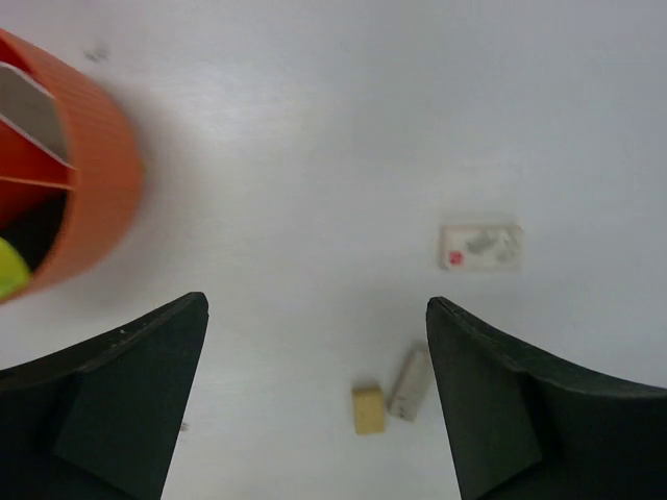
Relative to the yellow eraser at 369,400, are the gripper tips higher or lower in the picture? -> higher
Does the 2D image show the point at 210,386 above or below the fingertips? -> below
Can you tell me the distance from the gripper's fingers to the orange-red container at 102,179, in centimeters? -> 15.1
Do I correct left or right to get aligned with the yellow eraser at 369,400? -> right
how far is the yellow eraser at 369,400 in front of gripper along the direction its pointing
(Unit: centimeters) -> 2.6
